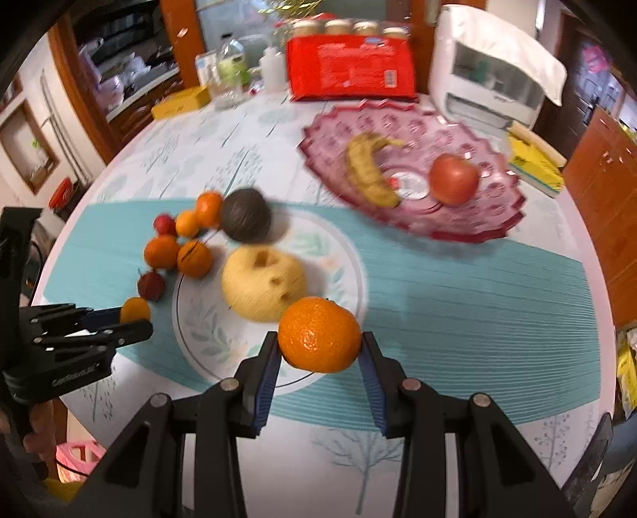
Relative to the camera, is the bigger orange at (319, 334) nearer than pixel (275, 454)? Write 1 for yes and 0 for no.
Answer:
1
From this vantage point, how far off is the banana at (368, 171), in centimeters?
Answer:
24.5 cm
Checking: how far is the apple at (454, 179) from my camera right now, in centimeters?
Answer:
22.8 cm
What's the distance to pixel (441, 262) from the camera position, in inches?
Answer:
9.4 in
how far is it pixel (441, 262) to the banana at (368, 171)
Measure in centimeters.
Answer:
12.7 cm
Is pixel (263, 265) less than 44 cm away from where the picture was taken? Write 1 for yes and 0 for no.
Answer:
1
